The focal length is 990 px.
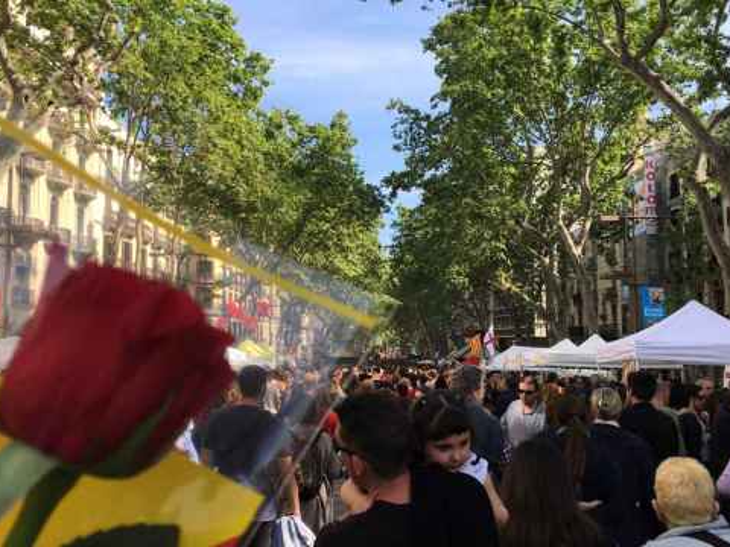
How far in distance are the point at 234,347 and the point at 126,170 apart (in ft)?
0.74

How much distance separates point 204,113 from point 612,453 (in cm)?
2062

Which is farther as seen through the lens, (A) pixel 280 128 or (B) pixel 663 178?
(B) pixel 663 178

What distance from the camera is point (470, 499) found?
320 cm

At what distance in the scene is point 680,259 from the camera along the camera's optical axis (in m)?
45.9

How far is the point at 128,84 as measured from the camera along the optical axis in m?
22.8

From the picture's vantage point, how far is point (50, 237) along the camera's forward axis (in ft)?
3.15

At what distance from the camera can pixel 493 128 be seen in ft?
89.0

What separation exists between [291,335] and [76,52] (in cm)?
1715

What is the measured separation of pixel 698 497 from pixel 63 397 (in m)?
3.36

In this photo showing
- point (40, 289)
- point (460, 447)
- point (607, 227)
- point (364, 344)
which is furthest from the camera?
point (607, 227)

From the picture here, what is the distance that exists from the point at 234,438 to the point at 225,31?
78.4 feet

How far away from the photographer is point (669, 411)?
7828mm

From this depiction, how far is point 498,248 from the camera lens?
36290 mm

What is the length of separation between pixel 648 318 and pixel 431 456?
67.7 feet

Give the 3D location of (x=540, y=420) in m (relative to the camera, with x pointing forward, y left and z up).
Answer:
(9.17, -1.62, -1.36)

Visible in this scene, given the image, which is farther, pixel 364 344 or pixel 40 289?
pixel 364 344

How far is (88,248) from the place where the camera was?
0.96 m

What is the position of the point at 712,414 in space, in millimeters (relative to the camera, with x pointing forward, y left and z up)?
(9340, -3247, -1316)

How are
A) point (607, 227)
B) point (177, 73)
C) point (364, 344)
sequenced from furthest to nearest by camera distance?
point (607, 227)
point (177, 73)
point (364, 344)

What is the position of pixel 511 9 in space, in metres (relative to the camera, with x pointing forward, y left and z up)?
(16.31, -2.41, 4.34)

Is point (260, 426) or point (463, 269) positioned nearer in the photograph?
point (260, 426)

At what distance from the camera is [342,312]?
1.05 meters
